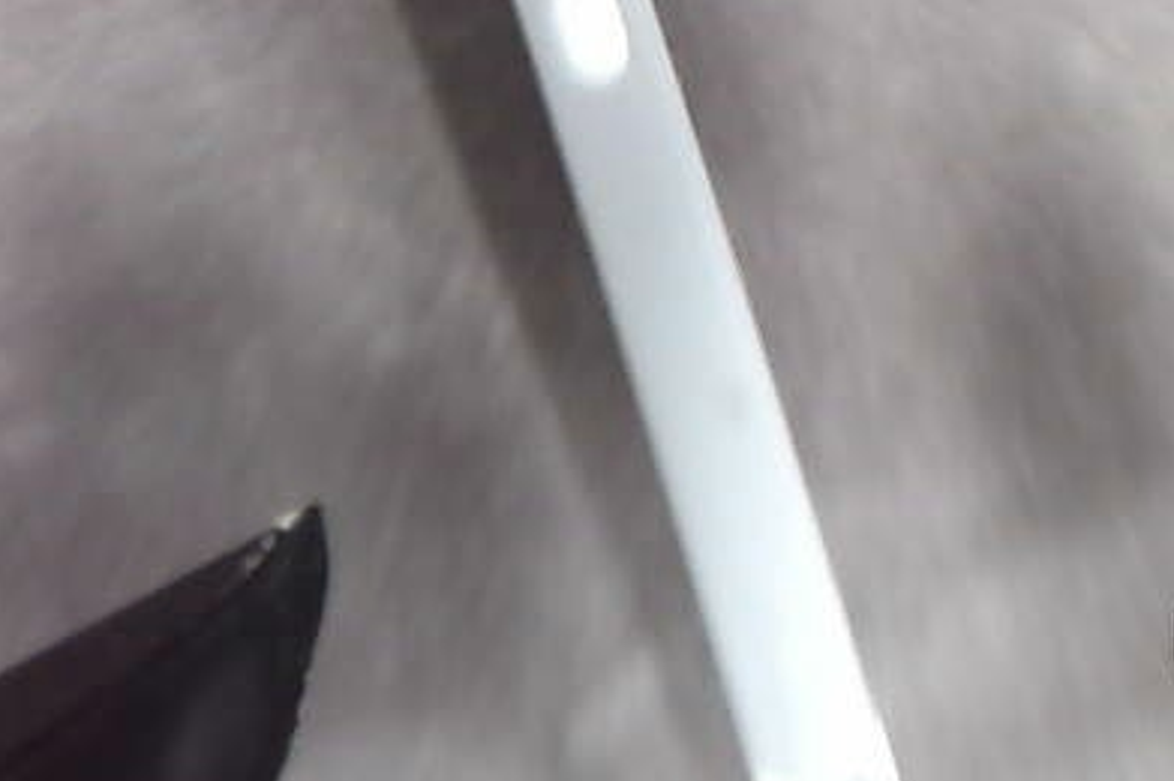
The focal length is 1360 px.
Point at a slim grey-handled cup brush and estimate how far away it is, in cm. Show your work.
Pixel: (659, 259)
Opposite edges: (594, 256), (723, 216)
Span in the image = √((723 - 594)² + (256 - 216)²) = 135 px
Real span ≈ 2.0 cm
Distance = focal length × real span / span in the image = 1360 × 2.0 / 135 = 20.1 cm
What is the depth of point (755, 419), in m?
0.19
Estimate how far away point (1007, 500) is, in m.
0.20
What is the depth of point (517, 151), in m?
0.21
